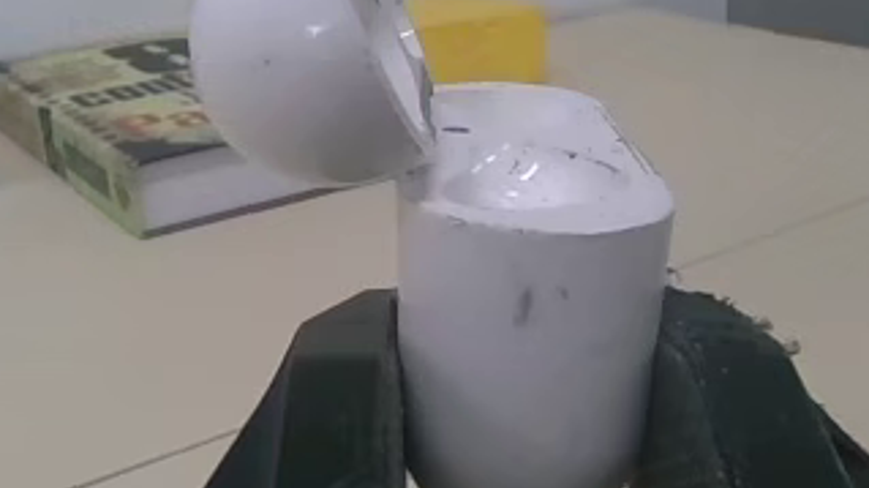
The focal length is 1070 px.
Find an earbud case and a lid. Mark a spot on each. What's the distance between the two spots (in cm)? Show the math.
Earbud case: pixel (535, 320), depth ≈ 7.5 cm
Lid: pixel (309, 39), depth ≈ 7.1 cm
Difference across the image ≈ 2.4 cm
Depth difference = 7.5 - 7.1 = 0.4 cm
Straight-line distance = √(difference across the image² + depth difference²) = √(2.4² + 0.4²) = 2.4 cm
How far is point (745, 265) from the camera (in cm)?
39.9
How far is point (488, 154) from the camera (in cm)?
7.9
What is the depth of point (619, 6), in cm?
88.4
